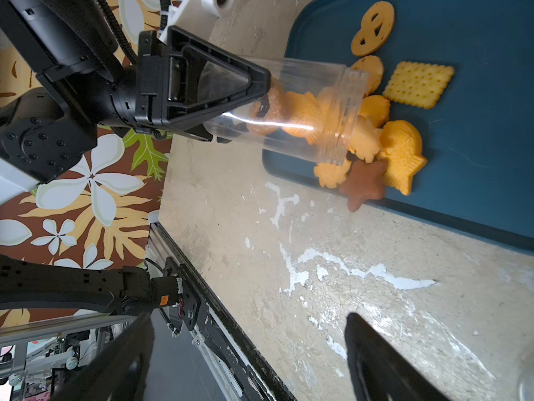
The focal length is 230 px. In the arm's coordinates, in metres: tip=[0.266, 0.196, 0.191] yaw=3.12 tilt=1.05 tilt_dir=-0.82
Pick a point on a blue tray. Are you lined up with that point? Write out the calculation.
Blue tray: pixel (492, 186)
Spot straight below the gripper: (402, 286)
Offset right in the image ~ 0.068 m
Offset up in the image ~ 0.072 m
Image right, in the arm's axes = (cos(yaw), sin(yaw)) = (cos(3.12), sin(3.12)) = (-1.000, 0.022)
Image up, in the arm's axes = (-sin(yaw), cos(yaw)) = (-0.022, -1.000)
Move = offset right * image right + offset up * image up = 0.068 * (-1.000, 0.022) + 0.072 * (-0.022, -1.000) = (-0.070, -0.071) m
Target = tip + move = (0.266, 0.196) + (-0.070, -0.071) = (0.196, 0.125) m
Length of the move = sqrt((-0.070)**2 + (-0.071)**2) = 0.100 m
Lined up (within 0.02 m)? 0.100 >= 0.02, so no
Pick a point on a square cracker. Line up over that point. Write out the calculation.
Square cracker: pixel (418, 82)
Spot straight below the gripper: (402, 286)
Offset right in the image ~ 0.037 m
Offset up in the image ~ 0.165 m
Image right, in the arm's axes = (cos(yaw), sin(yaw)) = (cos(3.12), sin(3.12)) = (-1.000, 0.022)
Image up, in the arm's axes = (-sin(yaw), cos(yaw)) = (-0.022, -1.000)
Move = offset right * image right + offset up * image up = 0.037 * (-1.000, 0.022) + 0.165 * (-0.022, -1.000) = (-0.041, -0.164) m
Target = tip + move = (0.266, 0.196) + (-0.041, -0.164) = (0.225, 0.032) m
Length of the move = sqrt((-0.041)**2 + (-0.164)**2) = 0.169 m
Already lined up (within 0.02 m)? 0.169 >= 0.02, so no
